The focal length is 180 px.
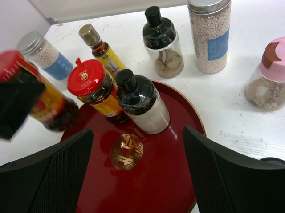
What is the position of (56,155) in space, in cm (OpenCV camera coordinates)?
(-4.4, 2.4, 8.9)

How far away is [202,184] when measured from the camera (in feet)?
0.329

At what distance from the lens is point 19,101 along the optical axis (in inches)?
7.96

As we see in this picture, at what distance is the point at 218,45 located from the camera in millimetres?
286

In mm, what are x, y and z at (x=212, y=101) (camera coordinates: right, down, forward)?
(129, -12, 324)

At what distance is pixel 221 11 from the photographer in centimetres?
23.6

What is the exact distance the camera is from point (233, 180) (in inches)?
2.54

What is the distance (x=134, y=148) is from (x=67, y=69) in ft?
0.867

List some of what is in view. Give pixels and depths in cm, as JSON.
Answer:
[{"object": "silver-capped cylinder", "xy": [42, 55], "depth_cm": 37.9}, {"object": "round dark red tray", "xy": [178, 177], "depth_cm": 28.4}, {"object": "black-capped jar", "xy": [162, 42], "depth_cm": 29.9}, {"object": "pink-capped jar", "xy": [269, 75], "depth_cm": 22.5}, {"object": "slim yellow-labelled bottle", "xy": [100, 46], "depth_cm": 32.8}]

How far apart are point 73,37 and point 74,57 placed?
101mm

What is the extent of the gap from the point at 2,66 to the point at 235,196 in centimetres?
25.4

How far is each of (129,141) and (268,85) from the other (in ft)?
0.802

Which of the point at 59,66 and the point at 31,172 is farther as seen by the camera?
the point at 59,66

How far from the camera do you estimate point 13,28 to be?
0.644 meters

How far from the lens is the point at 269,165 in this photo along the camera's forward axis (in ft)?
0.215

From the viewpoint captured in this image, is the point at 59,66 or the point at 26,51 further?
the point at 59,66

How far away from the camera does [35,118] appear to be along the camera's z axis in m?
0.259

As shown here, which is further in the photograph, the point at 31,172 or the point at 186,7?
the point at 186,7
